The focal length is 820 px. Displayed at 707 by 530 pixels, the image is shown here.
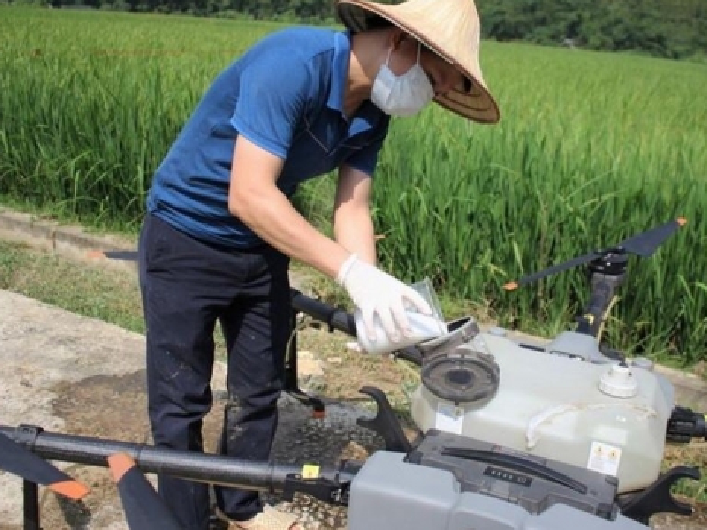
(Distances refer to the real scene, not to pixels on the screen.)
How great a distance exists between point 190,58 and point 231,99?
684 cm

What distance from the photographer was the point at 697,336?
3.24 meters

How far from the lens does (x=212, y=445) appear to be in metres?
2.64

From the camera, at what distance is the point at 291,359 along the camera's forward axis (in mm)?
2516

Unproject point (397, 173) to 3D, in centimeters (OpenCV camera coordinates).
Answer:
(22, -44, 397)

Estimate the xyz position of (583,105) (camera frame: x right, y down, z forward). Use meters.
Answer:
(1.91, -1.33, 6.71)

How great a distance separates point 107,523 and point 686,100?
8.03 m

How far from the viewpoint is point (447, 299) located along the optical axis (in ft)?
12.3

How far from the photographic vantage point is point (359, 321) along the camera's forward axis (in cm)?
153

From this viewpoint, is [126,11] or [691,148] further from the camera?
[126,11]

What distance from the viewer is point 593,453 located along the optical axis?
1.39m

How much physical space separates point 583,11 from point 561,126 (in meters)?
35.4

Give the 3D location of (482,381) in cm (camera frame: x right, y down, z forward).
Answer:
(23, 21, 148)

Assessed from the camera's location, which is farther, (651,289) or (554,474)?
(651,289)

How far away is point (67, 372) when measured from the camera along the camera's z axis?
122 inches

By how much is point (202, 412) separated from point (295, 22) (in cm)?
3070

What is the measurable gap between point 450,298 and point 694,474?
244 cm

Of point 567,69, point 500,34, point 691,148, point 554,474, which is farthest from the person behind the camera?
point 500,34

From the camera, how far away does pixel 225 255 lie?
6.23 ft

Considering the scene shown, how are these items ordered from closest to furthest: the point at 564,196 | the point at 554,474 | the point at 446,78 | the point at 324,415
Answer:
the point at 554,474 → the point at 446,78 → the point at 324,415 → the point at 564,196

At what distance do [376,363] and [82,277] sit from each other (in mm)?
1819

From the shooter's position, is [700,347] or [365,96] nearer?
[365,96]

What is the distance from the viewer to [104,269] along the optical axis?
4.48m
